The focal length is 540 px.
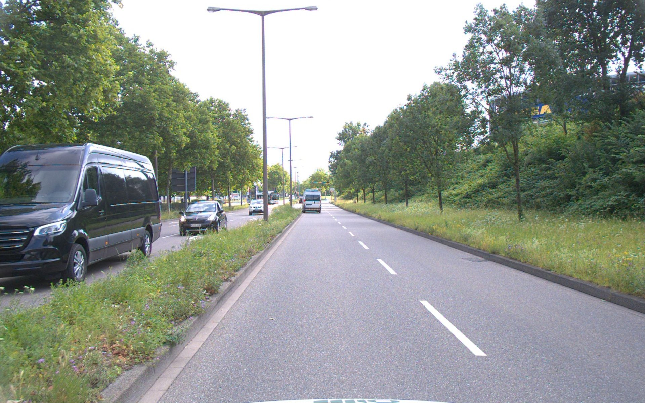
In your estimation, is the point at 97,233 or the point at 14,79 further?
the point at 14,79

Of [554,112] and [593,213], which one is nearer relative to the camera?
[593,213]

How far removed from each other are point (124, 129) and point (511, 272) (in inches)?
1224

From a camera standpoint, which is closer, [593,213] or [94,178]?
[94,178]

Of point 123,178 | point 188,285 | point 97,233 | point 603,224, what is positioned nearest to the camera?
point 188,285

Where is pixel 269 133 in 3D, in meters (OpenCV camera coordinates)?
(-2.94, -3.11, 27.12)

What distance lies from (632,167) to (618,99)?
762 centimetres

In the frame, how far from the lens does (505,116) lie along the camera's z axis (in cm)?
2350

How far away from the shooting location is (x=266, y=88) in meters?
27.0

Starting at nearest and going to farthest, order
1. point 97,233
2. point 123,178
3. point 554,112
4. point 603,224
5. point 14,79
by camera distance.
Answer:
1. point 97,233
2. point 123,178
3. point 603,224
4. point 14,79
5. point 554,112

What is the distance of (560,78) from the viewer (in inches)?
1046

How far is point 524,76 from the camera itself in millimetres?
22534

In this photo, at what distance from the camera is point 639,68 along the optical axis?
26.2 metres

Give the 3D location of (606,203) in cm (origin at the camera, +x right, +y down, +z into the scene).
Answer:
(1039, 19, 2023)

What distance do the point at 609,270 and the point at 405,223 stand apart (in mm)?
20328

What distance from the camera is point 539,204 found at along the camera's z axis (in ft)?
94.3

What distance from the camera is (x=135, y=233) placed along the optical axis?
41.9ft

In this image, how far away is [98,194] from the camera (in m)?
12.3

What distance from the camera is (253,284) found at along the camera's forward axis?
32.6 feet

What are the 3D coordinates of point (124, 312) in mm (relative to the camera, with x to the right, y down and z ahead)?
(-2177, 1164, 5806)

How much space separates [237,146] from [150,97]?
39.7m

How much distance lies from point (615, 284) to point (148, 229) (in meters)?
10.4

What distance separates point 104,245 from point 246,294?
369 cm
